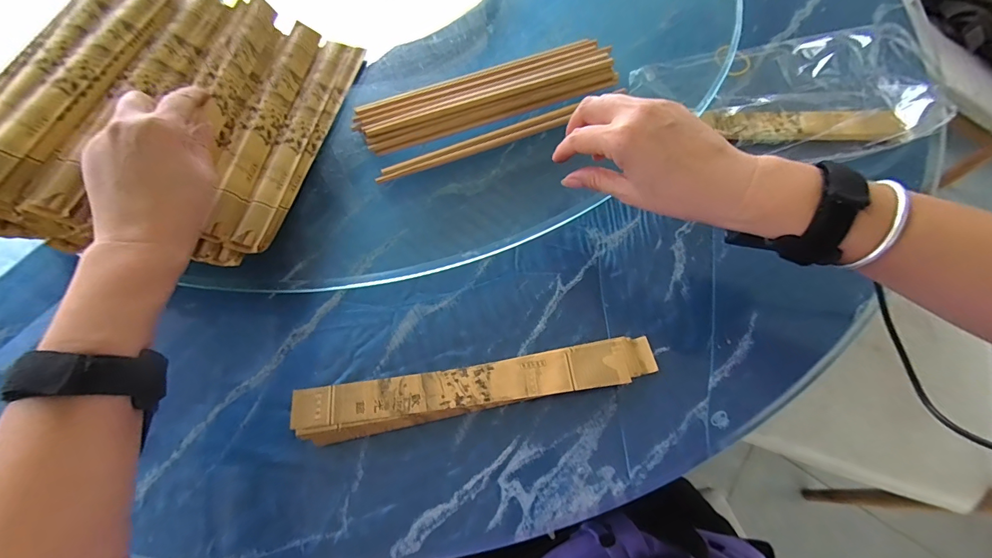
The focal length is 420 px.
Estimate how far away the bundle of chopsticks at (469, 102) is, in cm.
42.4
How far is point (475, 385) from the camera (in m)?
0.327
